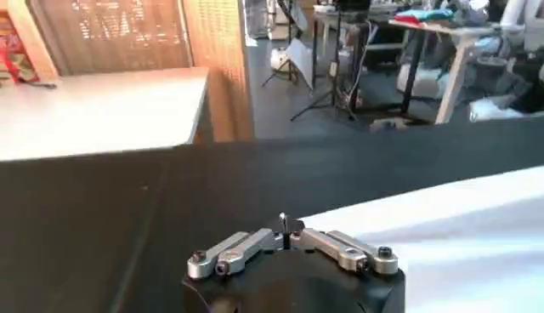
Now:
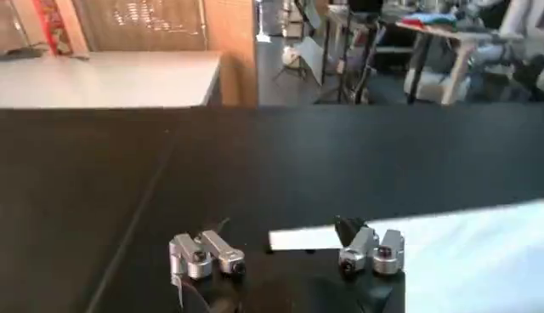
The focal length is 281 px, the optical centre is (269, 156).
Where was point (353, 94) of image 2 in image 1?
[347, 97]
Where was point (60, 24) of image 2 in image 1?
[20, 47]
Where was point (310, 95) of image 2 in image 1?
[303, 99]
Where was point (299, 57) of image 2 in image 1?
[288, 60]
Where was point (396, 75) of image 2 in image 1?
[387, 71]
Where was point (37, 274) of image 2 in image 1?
out of view
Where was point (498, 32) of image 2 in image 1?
[500, 25]
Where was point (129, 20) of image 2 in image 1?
[102, 35]
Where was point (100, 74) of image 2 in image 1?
[69, 105]
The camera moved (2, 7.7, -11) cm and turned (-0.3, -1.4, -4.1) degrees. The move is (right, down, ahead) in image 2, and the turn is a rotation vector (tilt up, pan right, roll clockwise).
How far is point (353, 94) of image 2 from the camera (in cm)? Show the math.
Same point in image 1: (347, 97)
Lens distortion: small
Without the rotation = (347, 97) rotated by (0.3, 1.4, 4.1) degrees = (359, 101)
Parallax in y = 101 - 94 = 7 px, too small to triangulate
Depth ≈ 256.1 cm
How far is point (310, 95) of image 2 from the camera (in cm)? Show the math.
Same point in image 1: (303, 99)
Lens distortion: small
Without the rotation = (303, 99) rotated by (0.3, 1.4, 4.1) degrees = (314, 100)
Parallax in y = 100 - 95 = 5 px, too small to triangulate
Depth ≈ 303.6 cm
